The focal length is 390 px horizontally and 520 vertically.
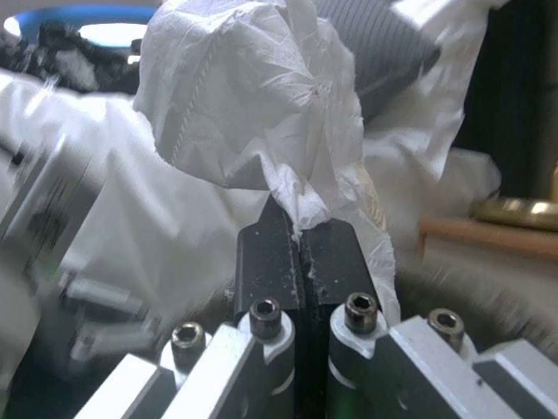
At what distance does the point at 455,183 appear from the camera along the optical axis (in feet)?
2.06

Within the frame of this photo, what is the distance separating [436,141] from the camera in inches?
24.22

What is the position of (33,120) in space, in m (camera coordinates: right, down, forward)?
(-0.241, -0.066, 0.361)

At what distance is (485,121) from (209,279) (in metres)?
0.56

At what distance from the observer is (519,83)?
697 millimetres

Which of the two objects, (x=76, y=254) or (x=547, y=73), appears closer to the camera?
(x=76, y=254)

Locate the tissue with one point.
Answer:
(245, 81)

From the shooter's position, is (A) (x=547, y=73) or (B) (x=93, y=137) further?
(A) (x=547, y=73)

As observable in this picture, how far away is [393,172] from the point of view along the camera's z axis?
1.921ft

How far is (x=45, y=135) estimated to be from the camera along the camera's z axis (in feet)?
1.24

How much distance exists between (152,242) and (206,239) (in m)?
0.05

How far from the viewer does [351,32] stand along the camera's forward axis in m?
0.62

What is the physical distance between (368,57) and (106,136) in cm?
38.7

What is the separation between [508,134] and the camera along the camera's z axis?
0.70 meters

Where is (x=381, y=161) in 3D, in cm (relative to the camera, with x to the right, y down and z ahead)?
(14.9, -5.3, 58.2)

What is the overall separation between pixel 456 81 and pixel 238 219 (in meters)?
0.43

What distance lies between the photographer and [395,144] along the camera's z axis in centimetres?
59.7
